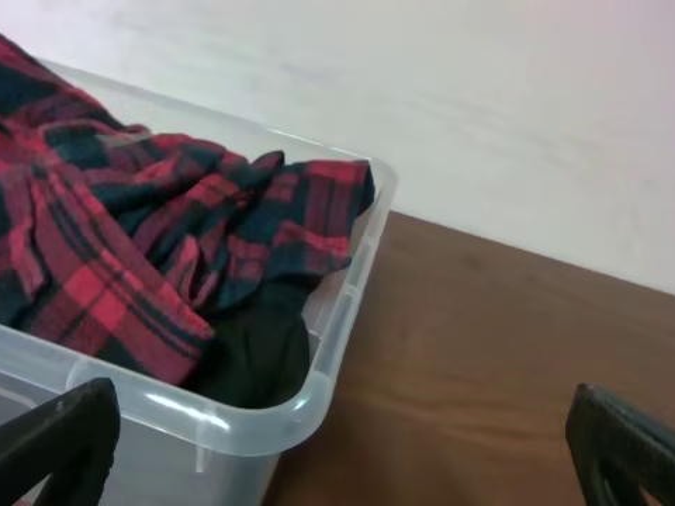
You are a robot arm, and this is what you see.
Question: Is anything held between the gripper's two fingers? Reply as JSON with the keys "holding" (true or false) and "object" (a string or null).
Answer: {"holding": false, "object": null}

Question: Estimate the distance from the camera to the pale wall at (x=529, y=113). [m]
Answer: About 0.538 m

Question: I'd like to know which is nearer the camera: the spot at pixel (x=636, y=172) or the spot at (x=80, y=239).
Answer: The spot at (x=80, y=239)

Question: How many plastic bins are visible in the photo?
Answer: Just one

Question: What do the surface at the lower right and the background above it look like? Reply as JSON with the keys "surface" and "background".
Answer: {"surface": "brown, wood-like", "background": "plain, pale, off-white"}

